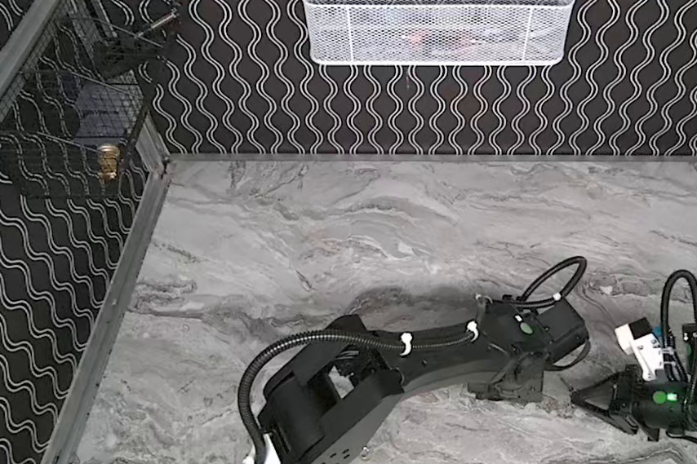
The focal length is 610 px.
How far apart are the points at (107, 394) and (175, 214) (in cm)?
34.9
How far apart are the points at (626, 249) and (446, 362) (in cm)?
61.8
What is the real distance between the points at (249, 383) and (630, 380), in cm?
46.7
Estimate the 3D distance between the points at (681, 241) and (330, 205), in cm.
64.8
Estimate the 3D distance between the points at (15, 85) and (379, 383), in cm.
62.1
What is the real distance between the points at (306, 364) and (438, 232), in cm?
58.9
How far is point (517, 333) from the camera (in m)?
0.680
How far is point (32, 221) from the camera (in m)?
0.860
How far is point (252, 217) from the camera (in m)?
1.132
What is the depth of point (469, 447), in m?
0.870
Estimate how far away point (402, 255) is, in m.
1.077
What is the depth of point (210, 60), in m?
1.092
